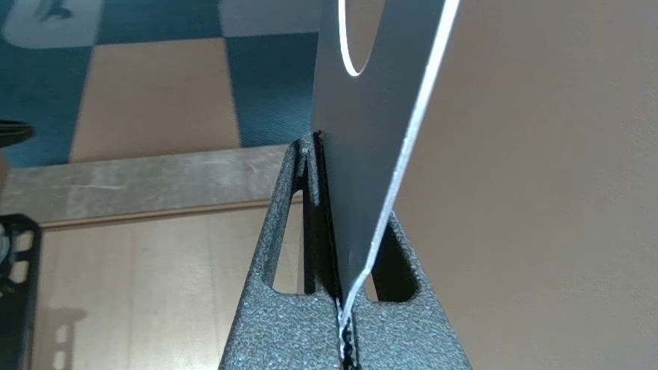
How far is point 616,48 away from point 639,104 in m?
0.037

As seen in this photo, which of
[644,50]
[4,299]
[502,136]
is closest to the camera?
[644,50]

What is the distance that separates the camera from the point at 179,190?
136.8cm

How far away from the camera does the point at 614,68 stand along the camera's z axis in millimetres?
292

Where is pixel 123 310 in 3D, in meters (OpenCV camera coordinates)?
(-0.501, 0.302, 1.115)

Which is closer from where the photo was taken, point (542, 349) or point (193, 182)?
point (542, 349)

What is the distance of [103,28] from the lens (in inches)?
77.53

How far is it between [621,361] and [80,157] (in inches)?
58.72

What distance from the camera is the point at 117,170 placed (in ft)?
4.577

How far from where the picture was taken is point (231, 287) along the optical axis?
1.193 meters

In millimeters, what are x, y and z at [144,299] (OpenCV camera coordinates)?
(-457, 281, 1140)

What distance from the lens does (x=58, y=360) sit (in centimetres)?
101.5

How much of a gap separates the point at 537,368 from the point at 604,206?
14.9 centimetres

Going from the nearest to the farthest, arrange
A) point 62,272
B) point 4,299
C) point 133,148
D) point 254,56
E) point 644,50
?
point 644,50
point 4,299
point 62,272
point 133,148
point 254,56

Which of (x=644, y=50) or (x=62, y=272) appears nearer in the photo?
(x=644, y=50)

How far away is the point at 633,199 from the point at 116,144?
148.8 centimetres

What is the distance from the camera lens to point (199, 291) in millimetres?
1173

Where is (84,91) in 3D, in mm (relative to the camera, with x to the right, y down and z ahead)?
(-900, -341, 1659)

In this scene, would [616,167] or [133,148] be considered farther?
[133,148]

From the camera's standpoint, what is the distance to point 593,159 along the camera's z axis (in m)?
0.315

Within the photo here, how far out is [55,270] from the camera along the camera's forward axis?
116.6 centimetres

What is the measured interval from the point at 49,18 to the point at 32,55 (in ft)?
0.978

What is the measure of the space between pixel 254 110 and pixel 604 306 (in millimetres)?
1463
